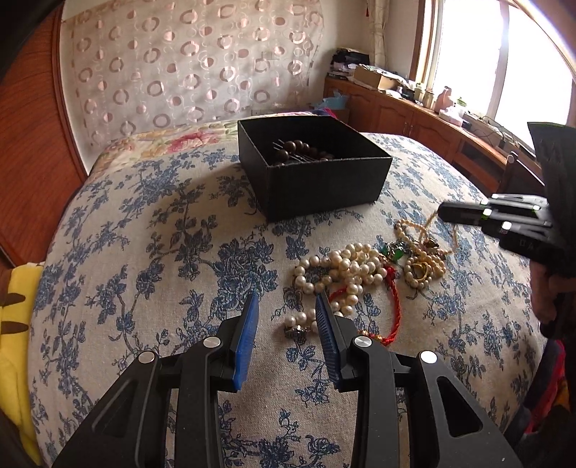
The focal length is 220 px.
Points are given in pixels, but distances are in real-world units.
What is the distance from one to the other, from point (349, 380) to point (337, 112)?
1977 millimetres

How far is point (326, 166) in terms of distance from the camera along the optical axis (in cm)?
16.9

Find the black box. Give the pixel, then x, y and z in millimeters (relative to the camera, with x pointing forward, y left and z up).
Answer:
(313, 173), at (169, -21, 57)

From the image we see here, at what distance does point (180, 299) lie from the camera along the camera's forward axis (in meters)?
0.141

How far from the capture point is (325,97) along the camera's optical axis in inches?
73.64

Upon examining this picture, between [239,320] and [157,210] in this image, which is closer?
[239,320]

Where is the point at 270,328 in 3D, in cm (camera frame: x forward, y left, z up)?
(13.4, 1.1, -5.3)

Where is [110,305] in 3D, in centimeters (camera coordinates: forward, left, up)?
(12.8, 14.0, -4.8)

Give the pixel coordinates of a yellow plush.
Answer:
(16,324)

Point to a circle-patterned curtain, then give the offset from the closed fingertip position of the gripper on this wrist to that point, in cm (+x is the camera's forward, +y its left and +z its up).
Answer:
(187,72), offset (115.2, 83.4, 147.2)

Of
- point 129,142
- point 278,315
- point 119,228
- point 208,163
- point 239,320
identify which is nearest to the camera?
point 239,320

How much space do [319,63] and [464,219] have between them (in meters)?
2.284

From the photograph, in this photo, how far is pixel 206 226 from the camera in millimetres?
189

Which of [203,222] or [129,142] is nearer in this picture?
[203,222]

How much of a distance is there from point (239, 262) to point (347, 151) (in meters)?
0.189

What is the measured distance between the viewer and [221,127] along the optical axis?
1.082 meters

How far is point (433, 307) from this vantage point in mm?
146

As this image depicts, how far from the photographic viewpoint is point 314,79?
171.7 centimetres

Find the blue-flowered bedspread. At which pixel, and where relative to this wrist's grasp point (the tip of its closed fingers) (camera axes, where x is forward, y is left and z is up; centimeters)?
(162, 252), offset (3.7, 10.6, 2.8)

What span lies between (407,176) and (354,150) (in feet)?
0.353

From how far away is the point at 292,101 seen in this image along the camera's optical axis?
1820mm
